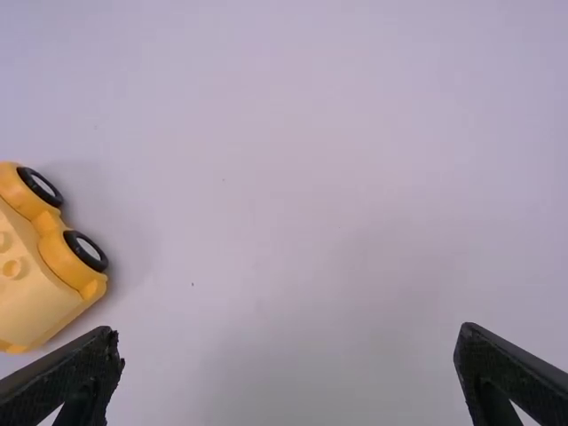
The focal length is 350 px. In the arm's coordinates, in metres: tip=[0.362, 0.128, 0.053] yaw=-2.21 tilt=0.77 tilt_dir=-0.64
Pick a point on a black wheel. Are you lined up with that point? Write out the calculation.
Black wheel: at (36, 182)
Where the gripper would land if it went straight down: (289, 337)
Offset right in the picture: about -0.131 m
Offset up in the picture: about 0.078 m
Picture right, in the arm's axes = (cos(yaw), sin(yaw)) = (cos(-2.21), sin(-2.21)) = (-0.597, -0.803)
Picture up, in the arm's axes = (-sin(yaw), cos(yaw)) = (0.803, -0.597)
Move = offset right * picture right + offset up * picture up = -0.131 * (-0.597, -0.803) + 0.078 * (0.803, -0.597) = (0.141, 0.059) m
Target = tip + move = (0.362, 0.128) + (0.141, 0.059) = (0.503, 0.187) m
Distance to move = sqrt(0.141^2 + 0.059^2) = 0.153 m
Lined up (within 0.02 m)? 0.153 >= 0.02, so no
